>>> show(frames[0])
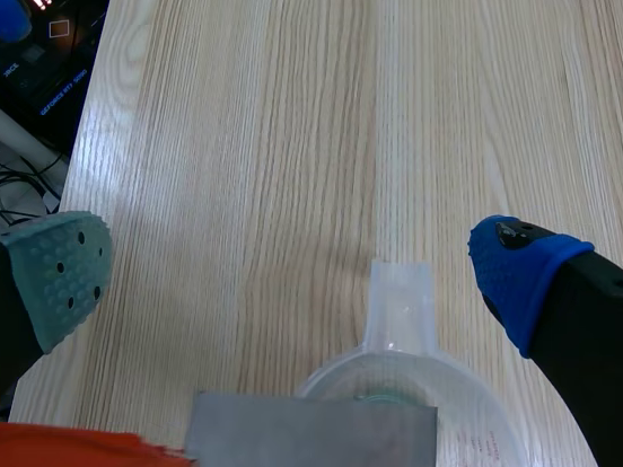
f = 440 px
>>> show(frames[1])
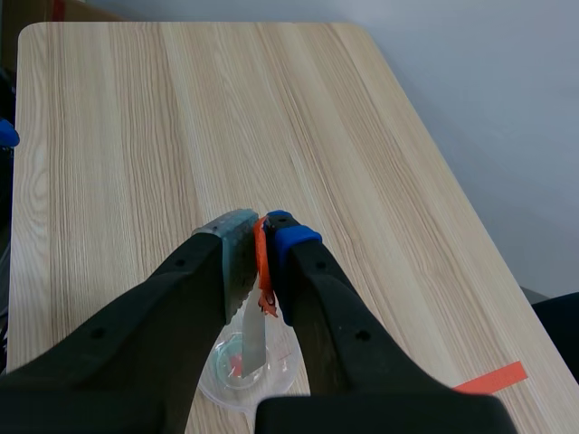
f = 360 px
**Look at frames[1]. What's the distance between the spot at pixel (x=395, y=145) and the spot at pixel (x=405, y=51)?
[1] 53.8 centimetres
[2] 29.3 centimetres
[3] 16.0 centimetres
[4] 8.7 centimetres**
2

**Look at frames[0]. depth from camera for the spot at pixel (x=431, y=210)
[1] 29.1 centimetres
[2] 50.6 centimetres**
1

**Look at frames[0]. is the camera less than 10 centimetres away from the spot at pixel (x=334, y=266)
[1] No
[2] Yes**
1

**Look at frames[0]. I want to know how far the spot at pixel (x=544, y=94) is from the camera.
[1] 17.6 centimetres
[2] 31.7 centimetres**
2

